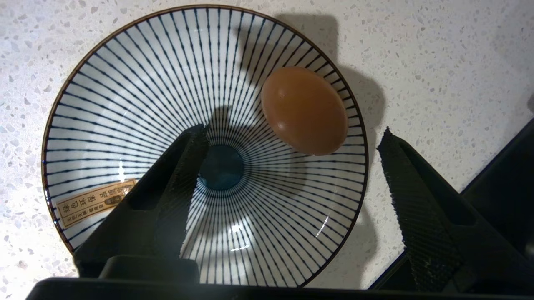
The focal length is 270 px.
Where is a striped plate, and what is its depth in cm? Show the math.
Location: (125, 104)
Opposite edges: (52, 107), (367, 178)
Apparent size = √((367 - 52)² + (178 - 107)²) = 323 px
Actual size ≈ 18.2 cm
Distance from the camera = focal length · actual size / apparent size = 270 · 18.2 / 323 = 15.2 cm
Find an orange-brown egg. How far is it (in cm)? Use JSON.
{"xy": [304, 110], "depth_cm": 14.9}
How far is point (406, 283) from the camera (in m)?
0.209
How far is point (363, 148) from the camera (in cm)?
17.1
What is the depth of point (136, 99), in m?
0.156
